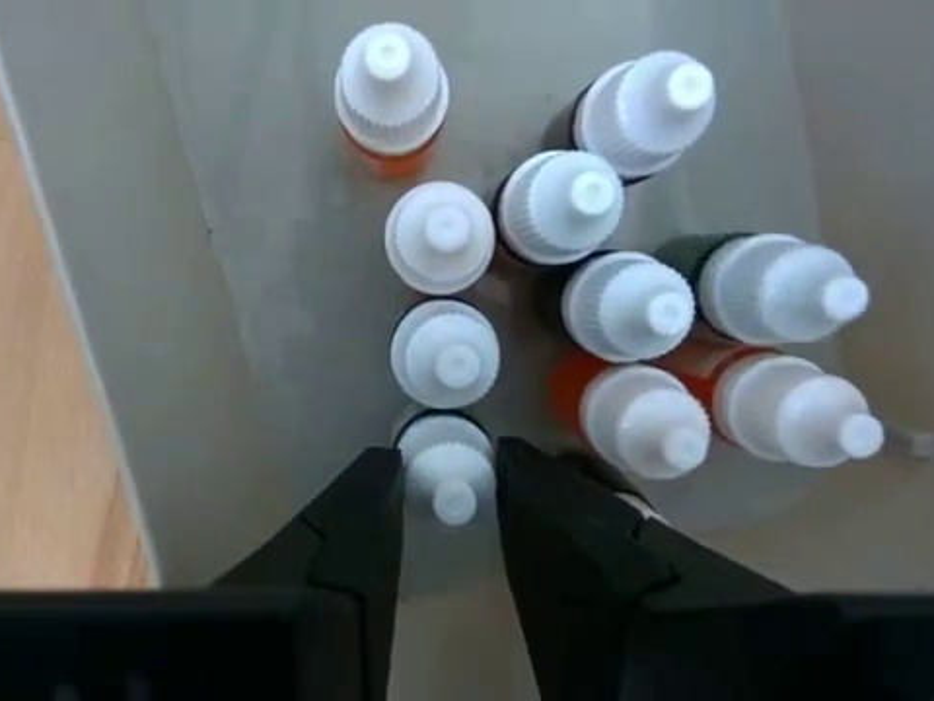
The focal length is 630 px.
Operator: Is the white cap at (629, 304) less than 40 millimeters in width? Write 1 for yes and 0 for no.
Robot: 1
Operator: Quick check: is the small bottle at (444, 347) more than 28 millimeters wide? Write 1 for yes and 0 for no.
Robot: 0
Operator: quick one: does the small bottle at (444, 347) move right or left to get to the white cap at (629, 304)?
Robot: right
